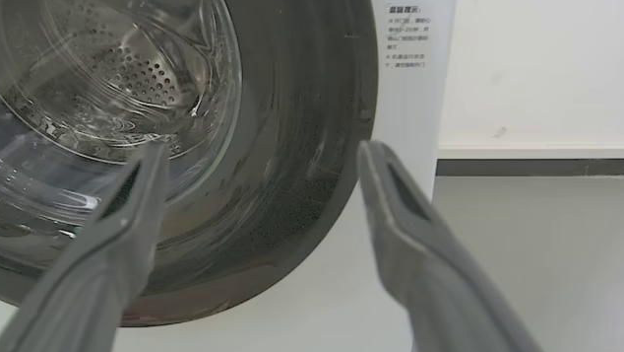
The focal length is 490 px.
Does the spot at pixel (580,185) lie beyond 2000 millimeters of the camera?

No.

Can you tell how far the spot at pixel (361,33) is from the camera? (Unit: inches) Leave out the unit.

12.0

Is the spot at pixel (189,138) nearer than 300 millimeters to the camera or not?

No.

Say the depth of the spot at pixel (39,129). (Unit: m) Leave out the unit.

0.450

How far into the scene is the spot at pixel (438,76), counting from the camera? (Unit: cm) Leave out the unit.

36.7

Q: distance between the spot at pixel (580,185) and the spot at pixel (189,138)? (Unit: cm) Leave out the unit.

92.3

